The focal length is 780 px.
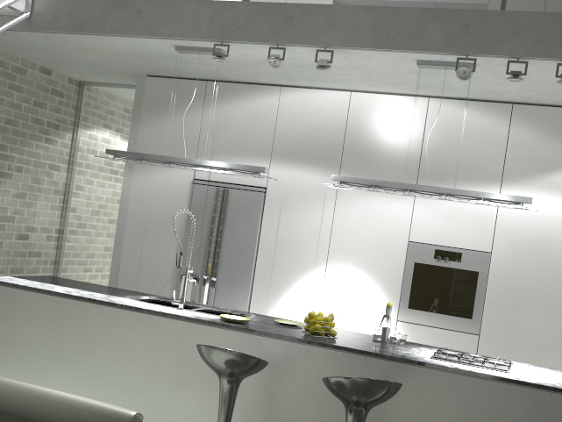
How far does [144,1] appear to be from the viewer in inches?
239

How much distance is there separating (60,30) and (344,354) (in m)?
3.50

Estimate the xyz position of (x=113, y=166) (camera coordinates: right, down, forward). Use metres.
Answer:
(-1.84, -0.49, 8.52)

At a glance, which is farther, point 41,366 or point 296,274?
point 296,274

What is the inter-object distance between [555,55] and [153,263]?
4188 mm

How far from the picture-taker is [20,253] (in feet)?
26.5

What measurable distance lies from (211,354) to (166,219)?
315 cm

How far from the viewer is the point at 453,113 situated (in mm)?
6746

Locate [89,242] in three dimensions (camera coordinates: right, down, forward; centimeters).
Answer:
(-212, 35, 856)

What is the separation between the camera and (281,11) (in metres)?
5.70

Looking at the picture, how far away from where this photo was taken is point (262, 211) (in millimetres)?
7248

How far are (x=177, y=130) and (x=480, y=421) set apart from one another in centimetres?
418

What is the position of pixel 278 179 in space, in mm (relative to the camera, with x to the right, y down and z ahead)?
(-26, -291, 7213)

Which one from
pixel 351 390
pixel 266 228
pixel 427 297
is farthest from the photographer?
pixel 266 228

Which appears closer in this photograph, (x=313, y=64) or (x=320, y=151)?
(x=313, y=64)

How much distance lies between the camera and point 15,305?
5.80 m

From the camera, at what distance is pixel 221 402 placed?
4.73 m

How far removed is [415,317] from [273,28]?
2744 millimetres

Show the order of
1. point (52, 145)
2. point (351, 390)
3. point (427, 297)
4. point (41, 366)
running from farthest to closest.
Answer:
point (52, 145) → point (427, 297) → point (41, 366) → point (351, 390)

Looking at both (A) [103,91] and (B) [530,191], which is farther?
(A) [103,91]

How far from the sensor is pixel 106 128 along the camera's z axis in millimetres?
8591

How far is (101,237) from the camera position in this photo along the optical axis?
8.52 m

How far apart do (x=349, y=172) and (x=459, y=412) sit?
9.22ft
